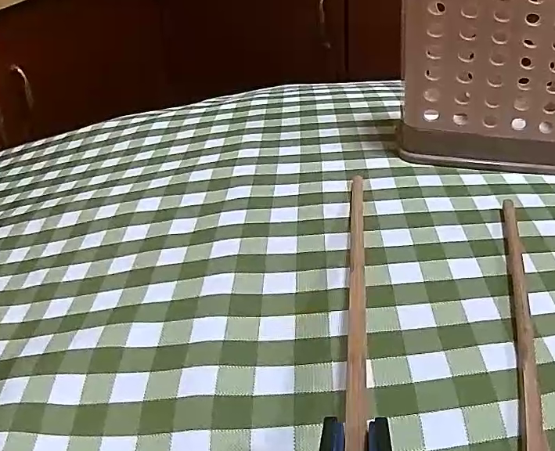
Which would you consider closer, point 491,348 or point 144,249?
point 491,348

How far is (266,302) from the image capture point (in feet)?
0.685

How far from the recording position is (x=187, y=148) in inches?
14.52

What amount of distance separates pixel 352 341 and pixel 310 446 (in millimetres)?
44

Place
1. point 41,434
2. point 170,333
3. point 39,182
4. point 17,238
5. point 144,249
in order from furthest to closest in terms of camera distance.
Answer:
point 39,182
point 17,238
point 144,249
point 170,333
point 41,434

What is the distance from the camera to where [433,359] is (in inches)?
6.68

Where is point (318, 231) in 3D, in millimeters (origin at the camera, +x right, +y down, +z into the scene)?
(21, 3, 251)

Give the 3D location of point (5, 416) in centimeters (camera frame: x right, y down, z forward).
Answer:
(-11.8, 7.2, 16.9)

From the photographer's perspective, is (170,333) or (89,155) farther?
(89,155)

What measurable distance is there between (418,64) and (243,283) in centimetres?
16.7

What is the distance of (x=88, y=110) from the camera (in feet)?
2.386

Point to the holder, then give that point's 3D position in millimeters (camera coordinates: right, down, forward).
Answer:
[529,68], at (146, -102, 254)

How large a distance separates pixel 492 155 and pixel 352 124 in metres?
0.117

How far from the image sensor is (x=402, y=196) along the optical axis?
271 millimetres

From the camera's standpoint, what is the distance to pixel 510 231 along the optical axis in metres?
0.224

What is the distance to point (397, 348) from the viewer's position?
0.177 metres

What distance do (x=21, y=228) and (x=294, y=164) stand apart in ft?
0.634

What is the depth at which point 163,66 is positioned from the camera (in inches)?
34.92
